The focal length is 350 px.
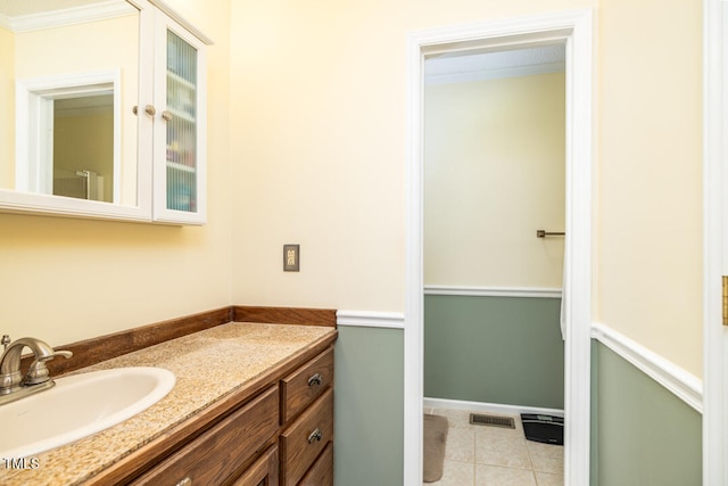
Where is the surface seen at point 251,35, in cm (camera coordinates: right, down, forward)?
(-54, -100, 167)

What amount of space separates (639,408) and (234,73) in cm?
205

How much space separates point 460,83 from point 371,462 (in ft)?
8.34

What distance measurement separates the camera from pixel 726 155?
659 mm

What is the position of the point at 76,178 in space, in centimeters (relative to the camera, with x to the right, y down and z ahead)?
(-77, -17, 93)

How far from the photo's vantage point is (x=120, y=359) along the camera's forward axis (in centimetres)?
108

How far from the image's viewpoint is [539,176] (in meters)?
2.48

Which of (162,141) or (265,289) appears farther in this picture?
(265,289)

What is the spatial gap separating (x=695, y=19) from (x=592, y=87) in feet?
1.92

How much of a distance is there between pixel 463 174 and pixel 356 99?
1.33m

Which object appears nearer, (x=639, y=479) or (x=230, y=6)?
(x=639, y=479)

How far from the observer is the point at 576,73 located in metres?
1.38

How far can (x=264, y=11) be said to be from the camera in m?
1.66

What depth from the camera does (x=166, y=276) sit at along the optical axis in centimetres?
133

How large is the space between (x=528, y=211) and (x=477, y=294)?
703 mm

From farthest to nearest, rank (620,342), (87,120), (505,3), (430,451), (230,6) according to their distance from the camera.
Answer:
(430,451), (230,6), (505,3), (620,342), (87,120)

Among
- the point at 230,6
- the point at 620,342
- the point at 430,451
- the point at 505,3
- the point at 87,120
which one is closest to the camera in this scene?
the point at 87,120

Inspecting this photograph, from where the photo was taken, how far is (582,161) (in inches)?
54.1

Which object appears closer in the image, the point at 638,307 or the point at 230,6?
the point at 638,307

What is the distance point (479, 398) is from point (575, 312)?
4.87 feet

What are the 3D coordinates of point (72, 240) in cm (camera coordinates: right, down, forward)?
(-84, -1, 100)

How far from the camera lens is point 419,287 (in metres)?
1.49

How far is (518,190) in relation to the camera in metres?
2.51
